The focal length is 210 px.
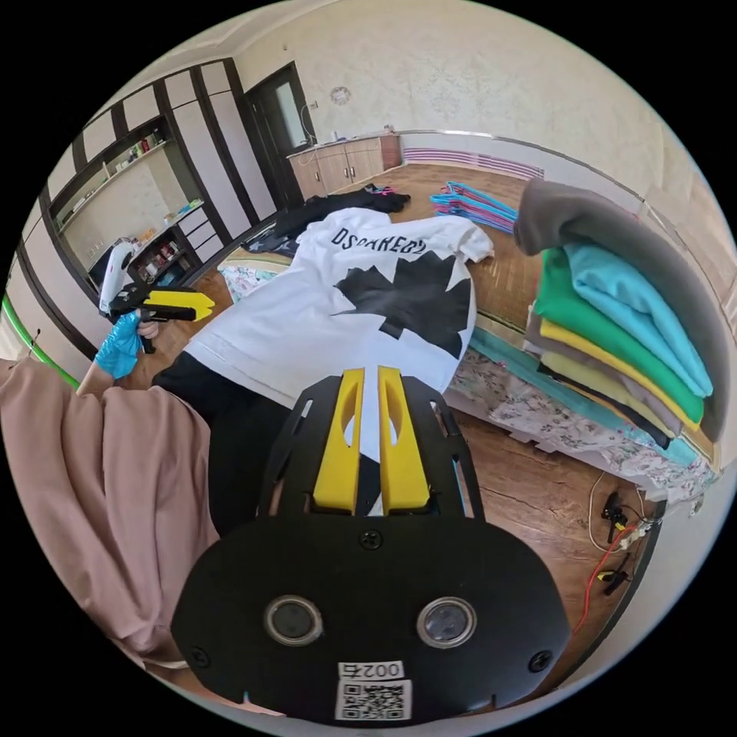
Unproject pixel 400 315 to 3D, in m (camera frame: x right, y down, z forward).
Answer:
(0.047, -0.092, 0.342)

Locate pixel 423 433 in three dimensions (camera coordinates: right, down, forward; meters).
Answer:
(0.020, 0.024, 0.079)

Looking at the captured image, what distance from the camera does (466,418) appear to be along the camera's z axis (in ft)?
2.75

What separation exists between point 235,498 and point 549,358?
436 mm

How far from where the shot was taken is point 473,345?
1.314 ft

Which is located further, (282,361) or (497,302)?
(497,302)

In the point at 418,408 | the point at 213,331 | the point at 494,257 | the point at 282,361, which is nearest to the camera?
the point at 418,408

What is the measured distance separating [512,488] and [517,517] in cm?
12.1

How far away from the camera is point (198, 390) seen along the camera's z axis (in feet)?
0.85

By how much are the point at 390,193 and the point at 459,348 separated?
1.00 m

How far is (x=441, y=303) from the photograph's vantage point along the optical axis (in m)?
0.37

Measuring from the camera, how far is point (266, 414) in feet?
0.72

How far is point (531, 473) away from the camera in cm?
67.0

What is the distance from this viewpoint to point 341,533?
45 mm

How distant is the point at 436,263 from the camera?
45.5 centimetres

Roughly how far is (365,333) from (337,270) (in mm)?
295

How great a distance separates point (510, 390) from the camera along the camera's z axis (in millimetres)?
427

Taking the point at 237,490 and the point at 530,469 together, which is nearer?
the point at 237,490

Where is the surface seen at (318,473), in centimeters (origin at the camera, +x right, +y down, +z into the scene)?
(-1.8, 3.3, 6.5)

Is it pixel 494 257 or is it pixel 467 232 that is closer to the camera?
pixel 467 232

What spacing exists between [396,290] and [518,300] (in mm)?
275

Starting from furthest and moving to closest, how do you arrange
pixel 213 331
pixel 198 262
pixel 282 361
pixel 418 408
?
pixel 198 262
pixel 213 331
pixel 282 361
pixel 418 408

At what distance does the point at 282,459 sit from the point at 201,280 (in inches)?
126.39
